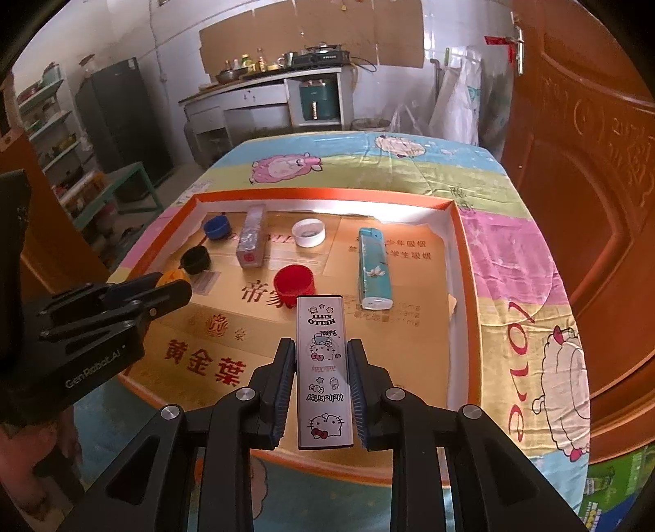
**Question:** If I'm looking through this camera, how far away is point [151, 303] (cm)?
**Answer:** 12.7 cm, roughly.

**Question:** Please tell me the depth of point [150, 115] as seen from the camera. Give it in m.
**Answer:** Roughly 1.699 m.

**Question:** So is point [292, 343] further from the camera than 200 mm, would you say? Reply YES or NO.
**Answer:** NO.

